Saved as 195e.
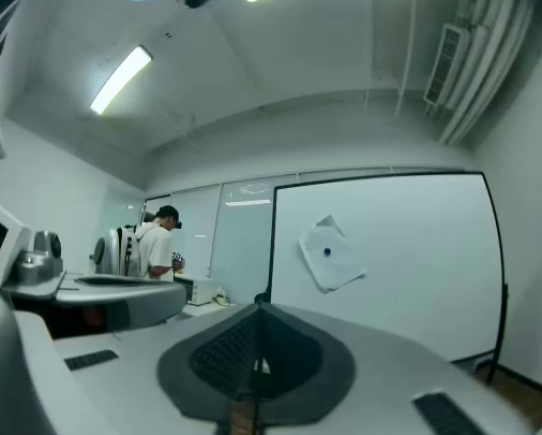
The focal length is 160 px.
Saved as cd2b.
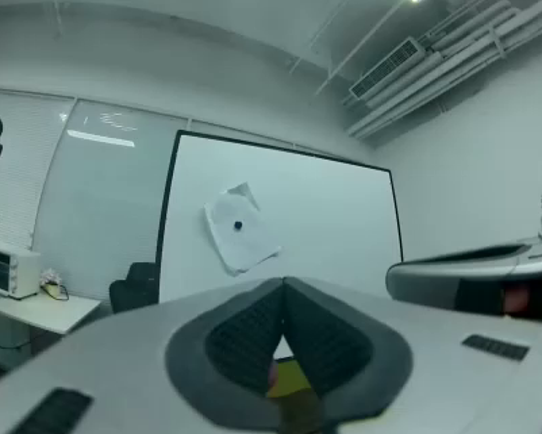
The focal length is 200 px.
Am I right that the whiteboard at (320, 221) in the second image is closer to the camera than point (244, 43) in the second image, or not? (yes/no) Yes
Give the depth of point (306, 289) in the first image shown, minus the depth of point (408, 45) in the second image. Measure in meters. -0.56
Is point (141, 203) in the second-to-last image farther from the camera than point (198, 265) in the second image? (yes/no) Yes
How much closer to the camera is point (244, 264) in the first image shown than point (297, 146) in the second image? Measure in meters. 0.35
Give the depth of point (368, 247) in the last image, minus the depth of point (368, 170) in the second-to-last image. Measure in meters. -0.76
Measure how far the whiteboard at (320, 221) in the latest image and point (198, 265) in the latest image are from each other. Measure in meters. 0.54
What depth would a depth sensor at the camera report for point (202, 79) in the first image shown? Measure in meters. 1.74
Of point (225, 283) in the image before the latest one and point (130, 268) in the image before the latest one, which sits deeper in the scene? point (225, 283) in the image before the latest one
